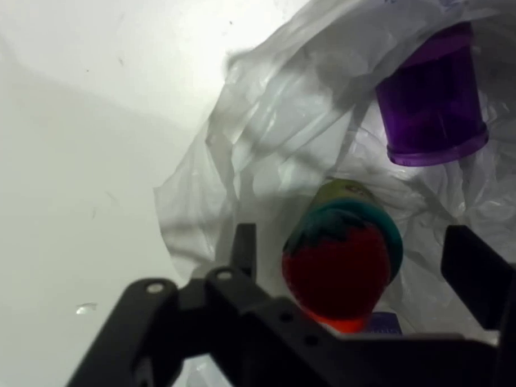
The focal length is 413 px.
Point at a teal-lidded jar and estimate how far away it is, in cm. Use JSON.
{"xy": [363, 206], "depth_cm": 18.0}
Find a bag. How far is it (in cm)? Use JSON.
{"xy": [285, 122], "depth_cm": 16.7}
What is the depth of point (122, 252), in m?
0.266
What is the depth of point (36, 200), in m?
0.261
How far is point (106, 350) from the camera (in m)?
0.089
